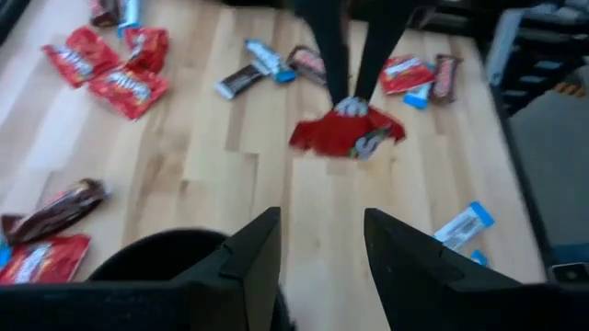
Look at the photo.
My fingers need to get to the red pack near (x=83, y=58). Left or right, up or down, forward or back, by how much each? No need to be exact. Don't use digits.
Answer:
left thirty centimetres, up six centimetres, forward thirty-three centimetres
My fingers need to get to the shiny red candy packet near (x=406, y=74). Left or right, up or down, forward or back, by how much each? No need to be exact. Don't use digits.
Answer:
right sixteen centimetres, up four centimetres, forward thirty-eight centimetres
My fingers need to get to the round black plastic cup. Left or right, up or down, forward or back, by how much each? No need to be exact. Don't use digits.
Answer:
left ten centimetres, down eight centimetres, forward ten centimetres
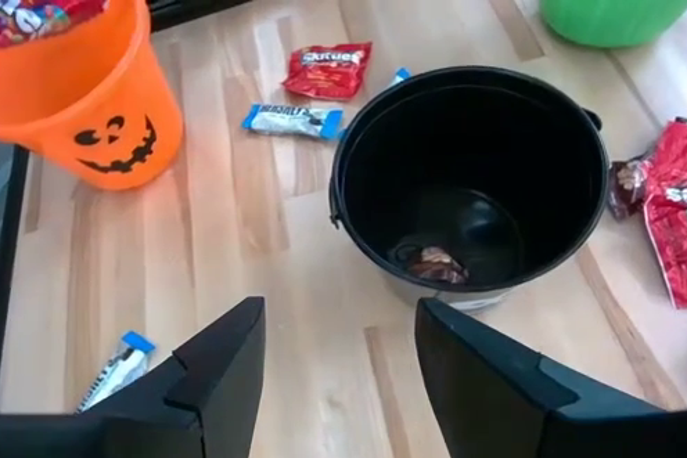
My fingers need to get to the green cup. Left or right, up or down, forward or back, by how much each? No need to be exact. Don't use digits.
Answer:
right twenty-two centimetres, up ten centimetres, forward thirty-one centimetres
